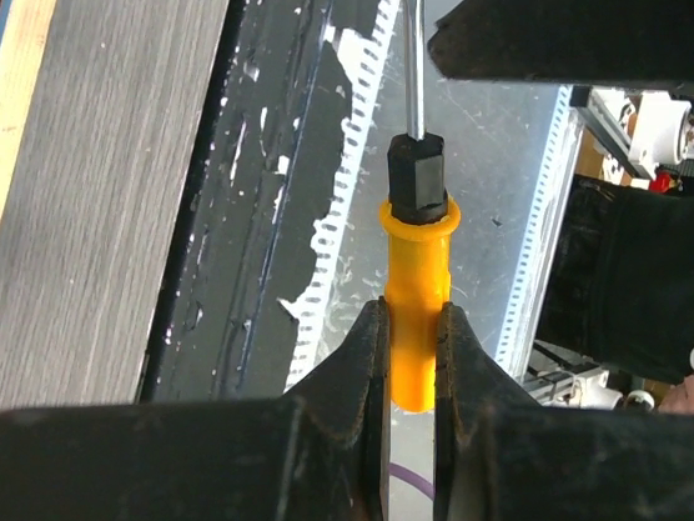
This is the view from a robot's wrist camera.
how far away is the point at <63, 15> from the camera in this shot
The point at <63, 15> appears at a camera distance of 25.6 cm.

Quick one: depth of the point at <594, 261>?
The point at <594, 261> lies at roughly 96.6 cm from the camera.

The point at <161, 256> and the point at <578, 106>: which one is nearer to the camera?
The point at <161, 256> and the point at <578, 106> differ in depth, and the closer of them is the point at <161, 256>.

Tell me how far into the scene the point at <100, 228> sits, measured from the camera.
In this image, the depth of the point at <100, 228> is roughly 29.1 cm.

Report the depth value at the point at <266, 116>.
From where the picture was taken, the point at <266, 116> is about 34.7 cm away.

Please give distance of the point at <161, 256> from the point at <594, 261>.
In the real scene, the point at <161, 256> and the point at <594, 261> are separated by 86.3 cm, point to point.

